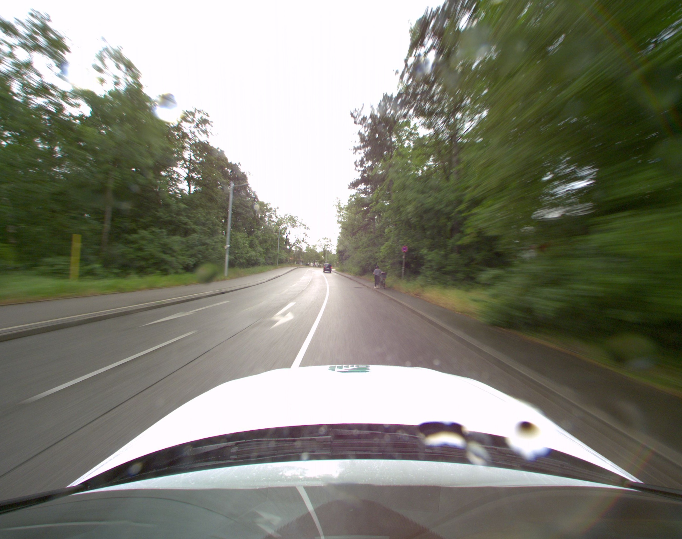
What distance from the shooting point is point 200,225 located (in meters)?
22.5

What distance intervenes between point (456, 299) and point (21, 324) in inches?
454

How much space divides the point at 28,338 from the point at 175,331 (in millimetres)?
2635

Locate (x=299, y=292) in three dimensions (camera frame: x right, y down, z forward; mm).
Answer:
(-2880, 1498, 15715)

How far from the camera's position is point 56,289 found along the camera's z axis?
9.18m

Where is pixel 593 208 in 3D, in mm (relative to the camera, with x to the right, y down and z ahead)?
(4208, -999, 4336)

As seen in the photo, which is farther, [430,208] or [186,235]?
[186,235]

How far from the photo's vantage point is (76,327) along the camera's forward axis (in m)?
6.27

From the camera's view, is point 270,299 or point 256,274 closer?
point 270,299

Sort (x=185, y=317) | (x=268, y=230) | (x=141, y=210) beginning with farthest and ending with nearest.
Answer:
1. (x=268, y=230)
2. (x=141, y=210)
3. (x=185, y=317)

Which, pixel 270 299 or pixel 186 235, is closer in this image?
pixel 270 299

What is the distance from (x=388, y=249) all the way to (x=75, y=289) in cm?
1558

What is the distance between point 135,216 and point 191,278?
29.3 feet

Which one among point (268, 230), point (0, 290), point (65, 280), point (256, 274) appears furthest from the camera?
point (268, 230)

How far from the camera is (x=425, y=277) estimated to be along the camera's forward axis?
14661 millimetres

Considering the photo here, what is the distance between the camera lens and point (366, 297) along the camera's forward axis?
520 inches

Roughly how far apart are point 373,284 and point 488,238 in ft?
29.8

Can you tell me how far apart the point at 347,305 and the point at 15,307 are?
9.97 meters

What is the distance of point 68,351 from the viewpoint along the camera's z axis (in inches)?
181

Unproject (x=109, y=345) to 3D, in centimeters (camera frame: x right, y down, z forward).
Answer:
(-460, 150, 498)

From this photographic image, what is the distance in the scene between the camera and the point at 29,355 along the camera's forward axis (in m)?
4.40

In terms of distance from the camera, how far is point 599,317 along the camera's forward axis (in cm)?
486

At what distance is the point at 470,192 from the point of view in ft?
19.4
